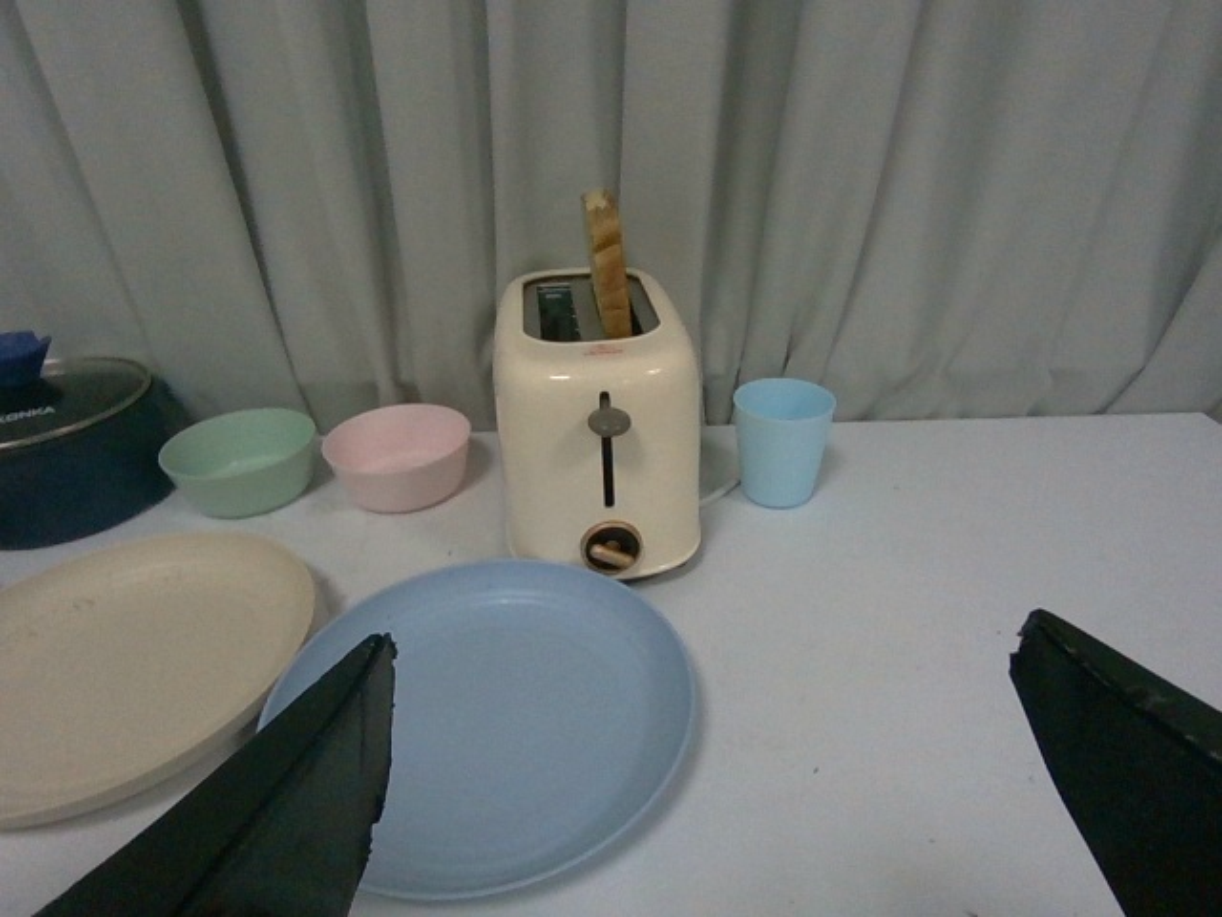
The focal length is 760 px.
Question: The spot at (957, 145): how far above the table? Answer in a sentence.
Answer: Relative to the table, the height of the spot at (957, 145) is 24 cm.

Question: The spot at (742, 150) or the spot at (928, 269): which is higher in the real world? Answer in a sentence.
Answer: Of the spot at (742, 150) and the spot at (928, 269), the spot at (742, 150) is higher.

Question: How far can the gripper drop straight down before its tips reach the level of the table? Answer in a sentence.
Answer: To bring its tips level with the table, the hand must descend 25 cm.

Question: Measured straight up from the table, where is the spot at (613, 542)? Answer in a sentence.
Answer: Measured up from the table, the spot at (613, 542) is at 4 cm.

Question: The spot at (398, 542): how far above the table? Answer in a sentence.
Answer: Relative to the table, the height of the spot at (398, 542) is 0 cm.

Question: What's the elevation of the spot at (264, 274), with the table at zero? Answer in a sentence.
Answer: The spot at (264, 274) is 15 cm above the table.

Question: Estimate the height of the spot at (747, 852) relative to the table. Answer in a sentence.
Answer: Measured up from the table, the spot at (747, 852) is at 0 cm.

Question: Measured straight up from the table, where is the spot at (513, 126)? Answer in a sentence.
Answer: Relative to the table, the height of the spot at (513, 126) is 26 cm.

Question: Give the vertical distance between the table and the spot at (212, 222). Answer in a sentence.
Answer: Measured up from the table, the spot at (212, 222) is at 20 cm.

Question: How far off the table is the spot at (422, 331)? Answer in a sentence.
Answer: Relative to the table, the height of the spot at (422, 331) is 11 cm.

